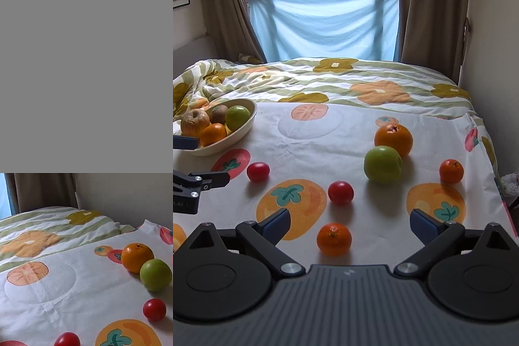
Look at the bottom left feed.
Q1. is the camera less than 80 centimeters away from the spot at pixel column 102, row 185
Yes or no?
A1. No.

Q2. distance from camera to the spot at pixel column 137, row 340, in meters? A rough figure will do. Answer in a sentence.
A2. The camera is separated from the spot at pixel column 137, row 340 by 0.23 meters.

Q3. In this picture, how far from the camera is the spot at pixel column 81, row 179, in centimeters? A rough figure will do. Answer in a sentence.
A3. The camera sees the spot at pixel column 81, row 179 at a depth of 145 centimeters.

